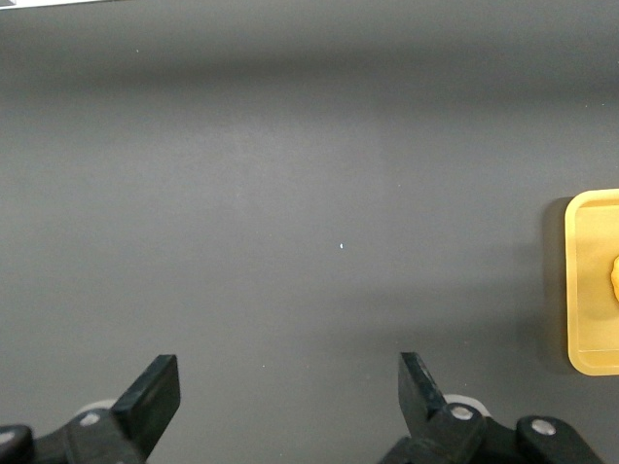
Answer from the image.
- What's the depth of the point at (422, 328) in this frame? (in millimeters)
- 565 millimeters
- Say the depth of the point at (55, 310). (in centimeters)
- 59.1 centimeters
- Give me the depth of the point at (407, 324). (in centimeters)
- 56.6 centimeters
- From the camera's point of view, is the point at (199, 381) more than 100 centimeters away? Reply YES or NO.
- NO
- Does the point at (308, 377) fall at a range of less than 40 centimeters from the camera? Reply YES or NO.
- NO
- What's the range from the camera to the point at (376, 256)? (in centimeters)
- 56.2 centimeters
